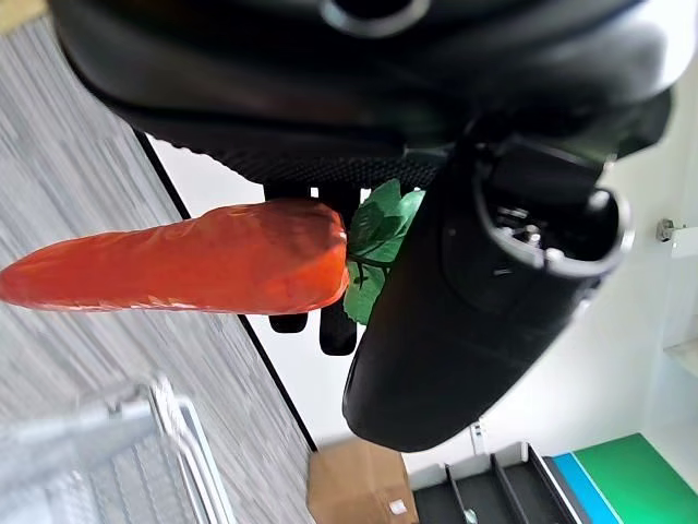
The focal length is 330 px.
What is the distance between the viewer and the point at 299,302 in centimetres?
10.8

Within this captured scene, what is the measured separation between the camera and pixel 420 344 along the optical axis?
2.76 inches

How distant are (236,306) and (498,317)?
0.277ft

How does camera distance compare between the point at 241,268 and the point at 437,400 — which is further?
the point at 241,268

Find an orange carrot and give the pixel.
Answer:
[187, 258]

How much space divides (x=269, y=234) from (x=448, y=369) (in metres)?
0.07

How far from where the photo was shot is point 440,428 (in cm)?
8.4

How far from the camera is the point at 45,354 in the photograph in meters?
0.78

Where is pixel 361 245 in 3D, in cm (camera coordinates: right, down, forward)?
(-0.2, -1.0, 10.6)

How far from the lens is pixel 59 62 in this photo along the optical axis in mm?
1078

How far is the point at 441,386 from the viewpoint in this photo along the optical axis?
75 millimetres

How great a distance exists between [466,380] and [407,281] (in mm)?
27

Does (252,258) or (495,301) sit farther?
(252,258)

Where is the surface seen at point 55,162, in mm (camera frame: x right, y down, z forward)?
(-918, -338, 962)

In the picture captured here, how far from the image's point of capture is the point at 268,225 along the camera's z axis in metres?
0.11

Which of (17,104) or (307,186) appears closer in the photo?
(307,186)

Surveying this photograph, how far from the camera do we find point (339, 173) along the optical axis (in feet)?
0.26

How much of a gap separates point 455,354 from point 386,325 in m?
0.02
